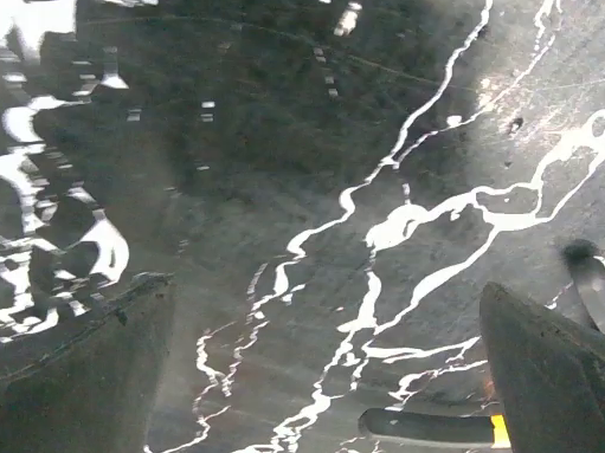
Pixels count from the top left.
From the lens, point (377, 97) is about 4.9 inches away.
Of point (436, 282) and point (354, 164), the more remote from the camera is point (436, 282).
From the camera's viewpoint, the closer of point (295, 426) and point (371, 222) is point (371, 222).
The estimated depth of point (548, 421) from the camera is 3.9 inches.
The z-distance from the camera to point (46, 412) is 3.4 inches.
